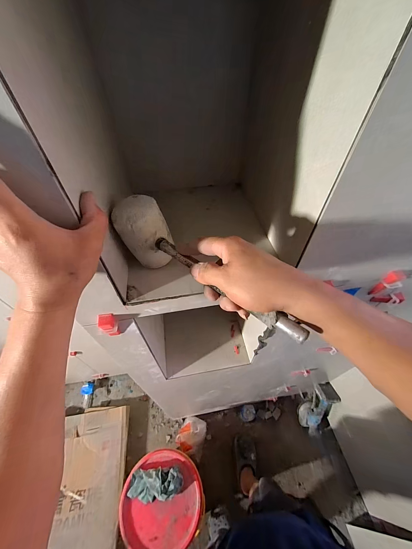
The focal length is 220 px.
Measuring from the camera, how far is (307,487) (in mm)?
1097

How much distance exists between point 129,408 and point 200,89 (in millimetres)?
1477

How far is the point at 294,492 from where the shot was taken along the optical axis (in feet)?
3.564

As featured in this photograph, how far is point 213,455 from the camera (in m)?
1.185

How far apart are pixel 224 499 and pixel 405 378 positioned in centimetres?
133.8

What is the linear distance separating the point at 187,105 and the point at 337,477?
1.696 meters

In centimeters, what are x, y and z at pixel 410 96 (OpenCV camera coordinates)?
(41.6, -36.2, 44.8)

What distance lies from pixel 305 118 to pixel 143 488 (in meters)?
1.239

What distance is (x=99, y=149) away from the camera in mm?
394

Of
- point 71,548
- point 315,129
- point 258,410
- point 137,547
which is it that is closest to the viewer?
point 315,129

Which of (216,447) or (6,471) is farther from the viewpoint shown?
(216,447)

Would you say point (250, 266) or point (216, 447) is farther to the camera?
point (216, 447)

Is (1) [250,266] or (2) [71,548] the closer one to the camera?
(1) [250,266]

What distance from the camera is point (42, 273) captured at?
19.0 centimetres

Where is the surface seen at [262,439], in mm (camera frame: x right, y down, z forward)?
(324, 941, 1258)

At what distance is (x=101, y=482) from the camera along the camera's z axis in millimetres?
1072

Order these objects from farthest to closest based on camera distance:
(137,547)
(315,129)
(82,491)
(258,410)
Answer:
(258,410), (82,491), (137,547), (315,129)

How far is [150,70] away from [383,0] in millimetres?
339

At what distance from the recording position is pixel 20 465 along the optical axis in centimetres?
18.9

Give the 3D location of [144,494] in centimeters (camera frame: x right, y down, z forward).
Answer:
(-24.0, 85.3, 85.4)

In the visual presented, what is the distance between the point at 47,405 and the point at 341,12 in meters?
0.450

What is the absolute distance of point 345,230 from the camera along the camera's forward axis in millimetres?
546

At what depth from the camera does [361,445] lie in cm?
105.7
